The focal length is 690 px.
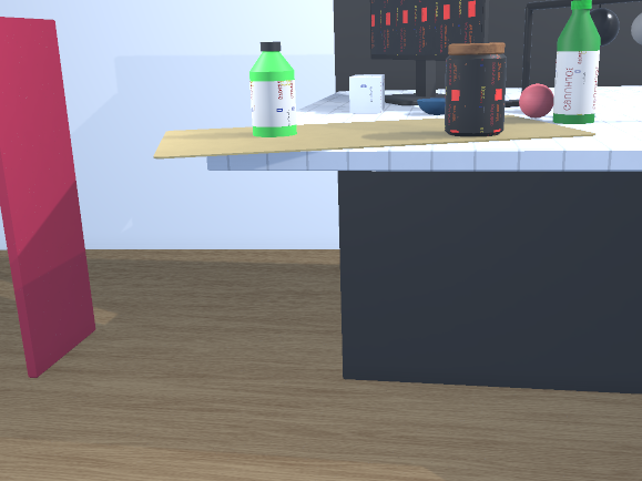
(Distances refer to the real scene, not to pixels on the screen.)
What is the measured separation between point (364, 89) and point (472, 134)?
43.7 centimetres

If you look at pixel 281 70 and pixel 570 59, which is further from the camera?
pixel 570 59

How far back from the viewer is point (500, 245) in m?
2.081

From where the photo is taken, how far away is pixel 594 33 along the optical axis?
1056mm

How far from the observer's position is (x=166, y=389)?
2.270 metres

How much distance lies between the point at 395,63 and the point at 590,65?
98.0 cm

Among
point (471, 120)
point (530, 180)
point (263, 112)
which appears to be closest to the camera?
point (471, 120)

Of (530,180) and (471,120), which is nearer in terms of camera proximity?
(471,120)

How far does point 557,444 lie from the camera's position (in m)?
1.880

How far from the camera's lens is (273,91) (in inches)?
39.50

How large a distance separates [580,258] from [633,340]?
31.1 centimetres

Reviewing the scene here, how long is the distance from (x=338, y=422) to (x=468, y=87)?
1335 mm

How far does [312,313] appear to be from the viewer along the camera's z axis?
2.877 meters

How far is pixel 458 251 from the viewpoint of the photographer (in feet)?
6.918

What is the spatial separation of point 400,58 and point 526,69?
14.49 inches

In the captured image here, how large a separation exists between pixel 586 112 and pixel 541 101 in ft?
0.253

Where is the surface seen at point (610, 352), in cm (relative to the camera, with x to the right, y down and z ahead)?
(89.3, 34.7, 211.2)

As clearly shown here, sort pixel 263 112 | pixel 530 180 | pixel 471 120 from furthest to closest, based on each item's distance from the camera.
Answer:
pixel 530 180 → pixel 263 112 → pixel 471 120

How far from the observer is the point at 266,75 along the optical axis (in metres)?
0.998

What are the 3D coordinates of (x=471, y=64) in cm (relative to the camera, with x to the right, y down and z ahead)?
(20.3, -23.7, 92.6)

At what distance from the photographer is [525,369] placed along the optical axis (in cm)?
217.6

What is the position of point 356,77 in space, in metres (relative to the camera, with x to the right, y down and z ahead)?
(0.069, -0.319, 1.345)
